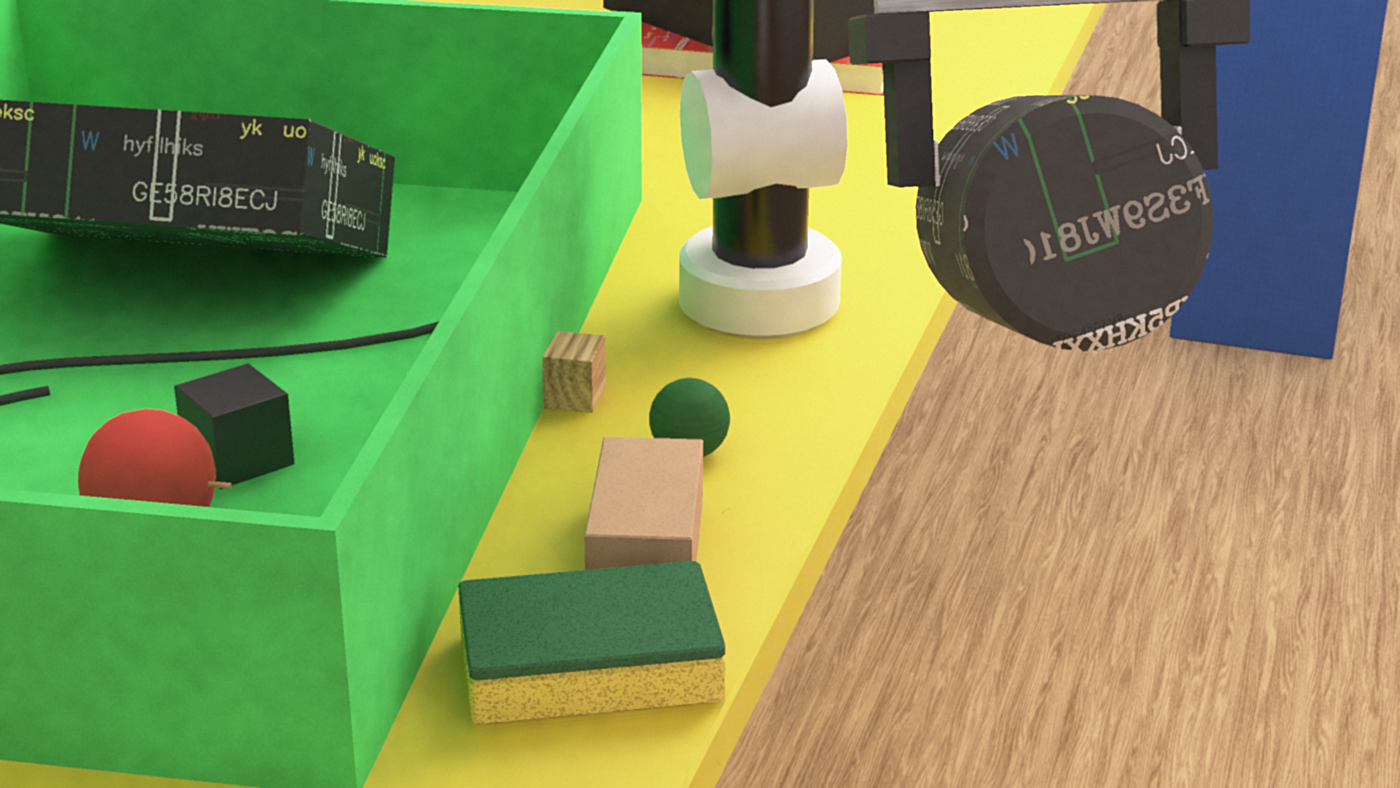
- Quick one: depth of the ball at (690, 413) (m)?
- ~1.060 m
- Now determine: the jar at (1067, 218) or the block at (574, 371), which is farther from the camera?
- the block
- closest to cam between the spot at (9, 171) and the sponge at (590, 642)?
- the sponge at (590, 642)
- Depth to the spot at (364, 294), please. In m, please.
- ~1.243 m
